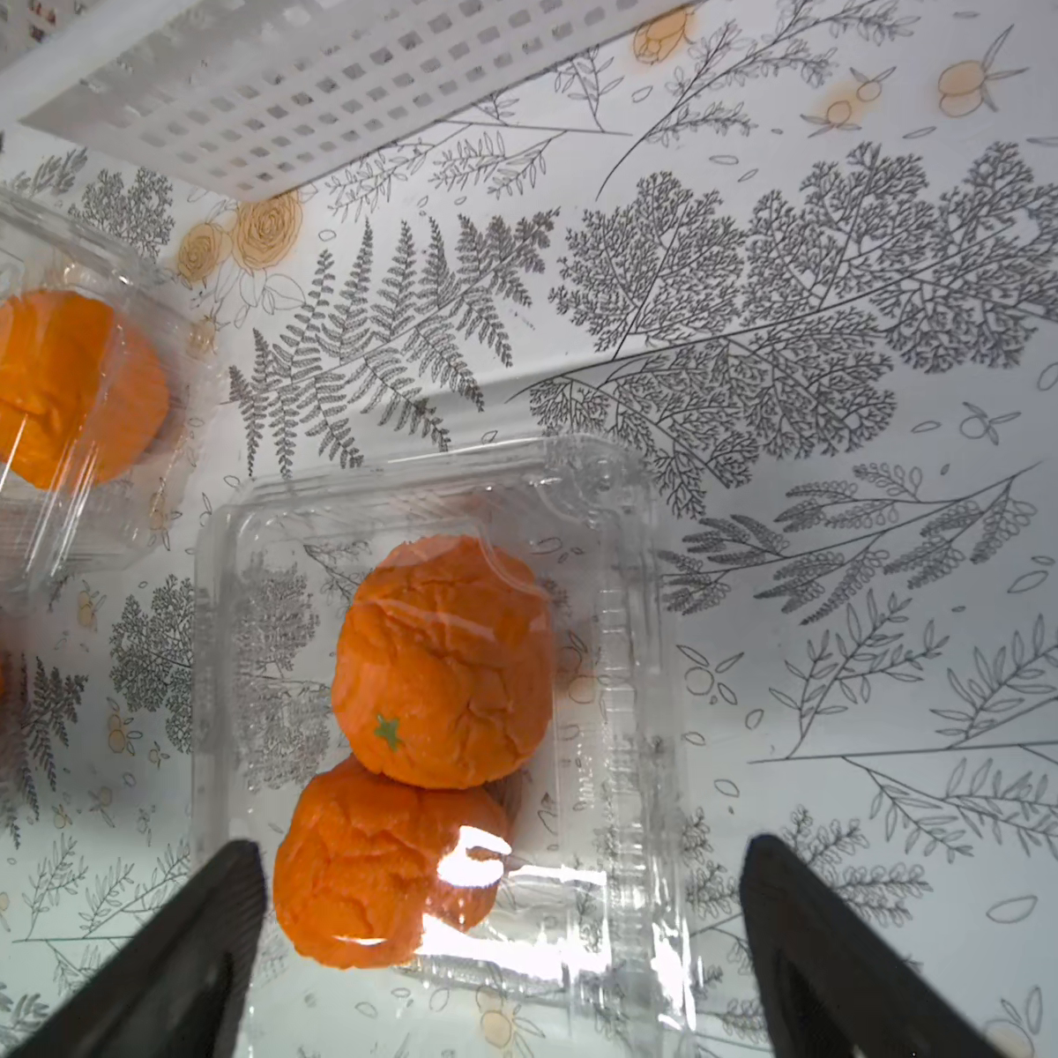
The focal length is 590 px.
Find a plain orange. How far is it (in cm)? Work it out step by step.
Position in the image: (373, 869)
Opposite edges: (279, 847), (495, 899)
Size in pixels = √((495 − 279)² + (899 − 847)²) = 222 px
Real size ≈ 6.2 cm
Depth = focal length × real size / size in pixels = 590 × 6.2 / 222 = 16.5 cm
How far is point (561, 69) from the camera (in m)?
0.222
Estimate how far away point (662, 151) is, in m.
0.203
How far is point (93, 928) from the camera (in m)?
0.270
